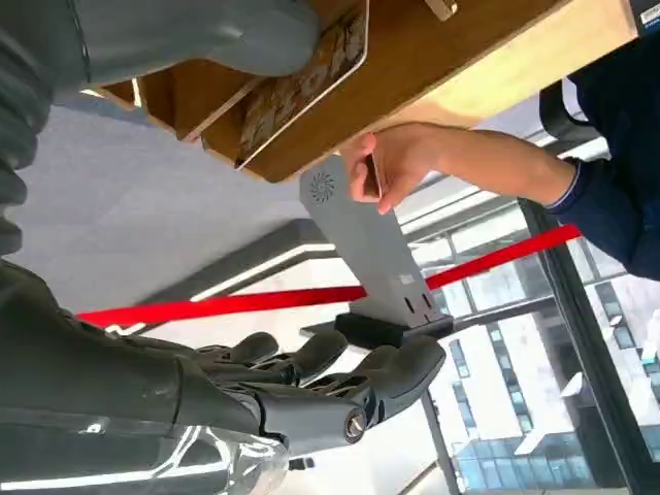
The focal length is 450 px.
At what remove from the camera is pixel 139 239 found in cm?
277.8

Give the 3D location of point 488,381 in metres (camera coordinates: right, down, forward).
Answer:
(1.280, 1.083, 3.620)

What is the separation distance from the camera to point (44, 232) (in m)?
2.289

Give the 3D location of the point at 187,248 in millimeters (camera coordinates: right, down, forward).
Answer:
(-1025, 4, 3182)

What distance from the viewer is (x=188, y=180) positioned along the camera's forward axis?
2209 mm

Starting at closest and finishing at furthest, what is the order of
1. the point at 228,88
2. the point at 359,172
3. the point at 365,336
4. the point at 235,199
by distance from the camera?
1. the point at 228,88
2. the point at 359,172
3. the point at 365,336
4. the point at 235,199

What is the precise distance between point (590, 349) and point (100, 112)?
297.5cm

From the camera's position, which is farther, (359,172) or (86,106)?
(86,106)

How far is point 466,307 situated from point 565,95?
306.5 cm

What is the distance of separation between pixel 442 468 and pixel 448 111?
3.617 metres

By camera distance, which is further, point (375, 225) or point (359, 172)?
point (375, 225)

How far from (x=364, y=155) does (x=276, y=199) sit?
2.406m

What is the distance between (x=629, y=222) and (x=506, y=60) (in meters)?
0.380

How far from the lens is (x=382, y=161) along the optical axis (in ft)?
1.564

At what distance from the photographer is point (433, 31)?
0.461 ft

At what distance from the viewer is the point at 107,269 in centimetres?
313.6

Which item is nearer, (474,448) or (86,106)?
(86,106)

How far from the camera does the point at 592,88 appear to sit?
2.332 ft

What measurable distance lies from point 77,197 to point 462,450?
338.5cm

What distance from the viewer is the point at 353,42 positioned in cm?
11.0

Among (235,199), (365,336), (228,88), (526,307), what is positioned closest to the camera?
(228,88)

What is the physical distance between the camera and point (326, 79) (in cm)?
11.1

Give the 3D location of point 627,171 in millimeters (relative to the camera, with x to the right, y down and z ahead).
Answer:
(447, -114, 675)
